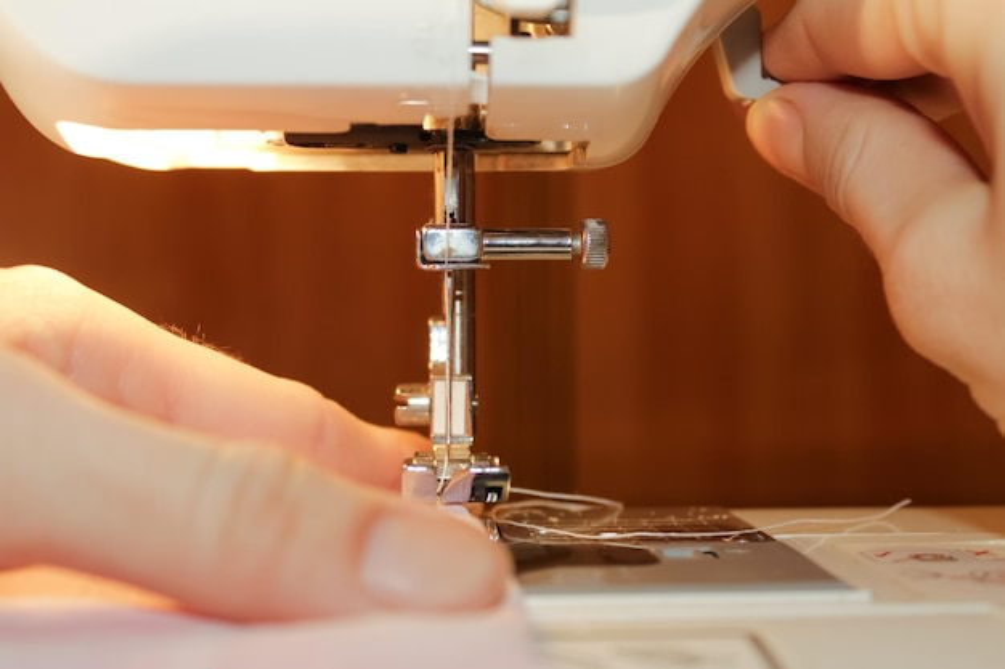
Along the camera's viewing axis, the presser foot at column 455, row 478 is 29 cm out.
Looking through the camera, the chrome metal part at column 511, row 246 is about 29 cm away.
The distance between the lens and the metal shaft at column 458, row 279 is 30 cm.
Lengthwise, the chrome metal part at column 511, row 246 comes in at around 3 cm.
